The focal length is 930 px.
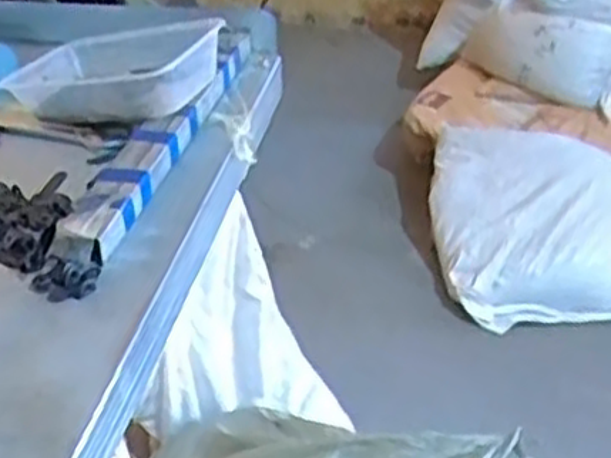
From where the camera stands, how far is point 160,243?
555 mm

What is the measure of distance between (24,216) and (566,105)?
1764 mm

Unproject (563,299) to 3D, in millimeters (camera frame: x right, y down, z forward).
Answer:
(509, 139, 1864)

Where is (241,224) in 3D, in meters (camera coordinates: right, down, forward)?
(-0.091, -0.007, 1.328)

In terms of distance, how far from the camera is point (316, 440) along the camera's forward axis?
1.258m

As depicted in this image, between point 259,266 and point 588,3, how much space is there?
1.175 meters

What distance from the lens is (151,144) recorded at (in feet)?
2.076

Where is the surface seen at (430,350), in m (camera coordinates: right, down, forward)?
(0.245, 0.238, 1.834)

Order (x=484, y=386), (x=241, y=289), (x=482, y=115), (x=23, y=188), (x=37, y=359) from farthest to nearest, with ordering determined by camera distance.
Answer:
(x=482, y=115)
(x=484, y=386)
(x=241, y=289)
(x=23, y=188)
(x=37, y=359)

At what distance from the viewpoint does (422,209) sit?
6.841ft

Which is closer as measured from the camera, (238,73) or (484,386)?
(238,73)

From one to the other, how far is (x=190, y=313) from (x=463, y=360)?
70.1cm

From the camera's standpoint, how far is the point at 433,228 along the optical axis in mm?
1977

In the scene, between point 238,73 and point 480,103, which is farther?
point 480,103

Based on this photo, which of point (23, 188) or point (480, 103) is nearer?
point (23, 188)

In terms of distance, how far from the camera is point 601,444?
1831 millimetres

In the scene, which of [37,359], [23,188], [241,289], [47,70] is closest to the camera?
[37,359]

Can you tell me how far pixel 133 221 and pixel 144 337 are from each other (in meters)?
0.099

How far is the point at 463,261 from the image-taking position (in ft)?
6.145

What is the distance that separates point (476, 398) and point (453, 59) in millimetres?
996

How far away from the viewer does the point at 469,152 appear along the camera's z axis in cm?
199.7

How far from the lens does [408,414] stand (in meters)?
1.809

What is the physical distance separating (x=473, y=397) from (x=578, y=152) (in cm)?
58.4
